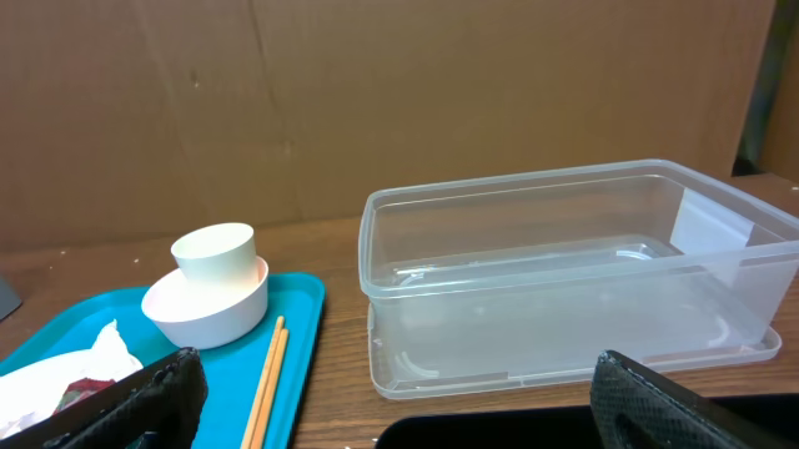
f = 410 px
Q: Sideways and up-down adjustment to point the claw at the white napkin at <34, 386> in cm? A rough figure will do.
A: left 31; down 20
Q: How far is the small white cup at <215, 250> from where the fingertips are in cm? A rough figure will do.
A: 36
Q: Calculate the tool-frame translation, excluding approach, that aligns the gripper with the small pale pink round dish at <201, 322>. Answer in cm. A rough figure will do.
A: left 17; down 16
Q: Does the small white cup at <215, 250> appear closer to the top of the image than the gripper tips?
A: yes
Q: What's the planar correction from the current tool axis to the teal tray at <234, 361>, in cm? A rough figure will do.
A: left 15; down 20
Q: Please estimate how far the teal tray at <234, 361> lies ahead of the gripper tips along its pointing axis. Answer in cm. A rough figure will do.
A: 21
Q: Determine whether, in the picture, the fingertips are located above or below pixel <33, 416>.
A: above
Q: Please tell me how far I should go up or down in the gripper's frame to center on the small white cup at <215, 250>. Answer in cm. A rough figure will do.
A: down 12
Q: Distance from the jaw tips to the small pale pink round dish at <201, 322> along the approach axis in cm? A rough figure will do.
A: 22
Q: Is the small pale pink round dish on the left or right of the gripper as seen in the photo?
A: left
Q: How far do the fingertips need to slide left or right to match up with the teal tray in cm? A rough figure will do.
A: left 15
